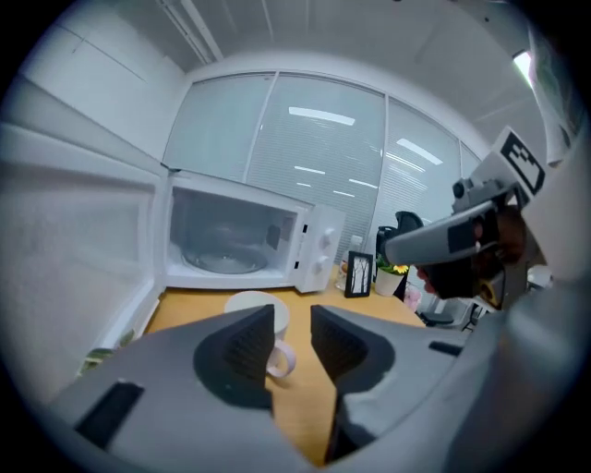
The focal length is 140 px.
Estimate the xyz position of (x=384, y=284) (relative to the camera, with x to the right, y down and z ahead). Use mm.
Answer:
(348, 186, 468)

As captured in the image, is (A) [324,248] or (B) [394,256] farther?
(A) [324,248]

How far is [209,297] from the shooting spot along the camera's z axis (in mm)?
268

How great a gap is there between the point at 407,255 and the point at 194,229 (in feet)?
1.894

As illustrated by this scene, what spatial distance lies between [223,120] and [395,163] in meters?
1.616

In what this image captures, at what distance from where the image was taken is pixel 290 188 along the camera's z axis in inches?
42.23

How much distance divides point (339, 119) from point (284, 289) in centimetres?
136.2

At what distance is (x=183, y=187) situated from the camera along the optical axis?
211mm

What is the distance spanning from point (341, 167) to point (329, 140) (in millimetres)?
253

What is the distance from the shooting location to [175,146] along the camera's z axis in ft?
3.457

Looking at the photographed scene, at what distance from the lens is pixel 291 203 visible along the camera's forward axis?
33.0 centimetres

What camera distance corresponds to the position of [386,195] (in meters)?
1.009

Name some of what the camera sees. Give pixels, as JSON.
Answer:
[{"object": "cup", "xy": [255, 299]}]

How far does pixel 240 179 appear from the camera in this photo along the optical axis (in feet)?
3.513

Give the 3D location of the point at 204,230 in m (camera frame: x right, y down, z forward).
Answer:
(-0.337, -0.021, 0.470)

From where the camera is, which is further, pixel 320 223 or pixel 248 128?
pixel 248 128

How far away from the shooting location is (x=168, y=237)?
0.223 m
